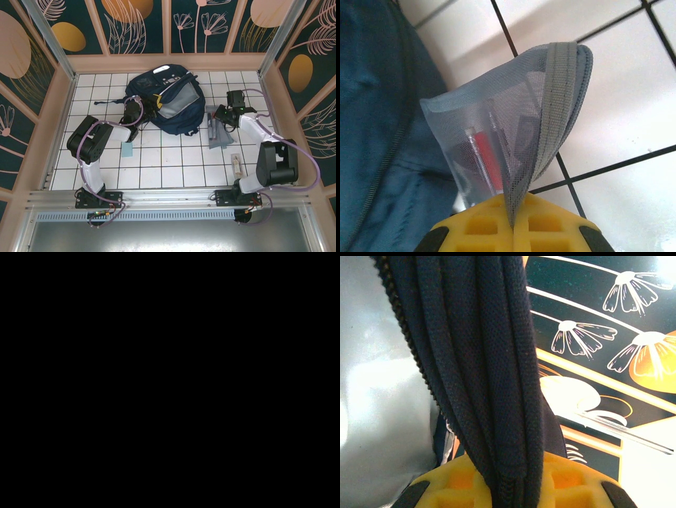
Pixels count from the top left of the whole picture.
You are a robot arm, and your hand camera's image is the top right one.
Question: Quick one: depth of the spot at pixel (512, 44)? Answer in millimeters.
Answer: 184 mm

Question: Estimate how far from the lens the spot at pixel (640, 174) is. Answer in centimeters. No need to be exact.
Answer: 15 cm

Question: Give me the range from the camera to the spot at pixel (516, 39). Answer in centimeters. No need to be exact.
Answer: 18 cm

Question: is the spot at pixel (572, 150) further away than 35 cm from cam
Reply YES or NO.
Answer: NO

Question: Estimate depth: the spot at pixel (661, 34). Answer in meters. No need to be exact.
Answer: 0.14 m

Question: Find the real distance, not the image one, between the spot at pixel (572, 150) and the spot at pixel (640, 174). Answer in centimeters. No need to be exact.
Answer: 5 cm

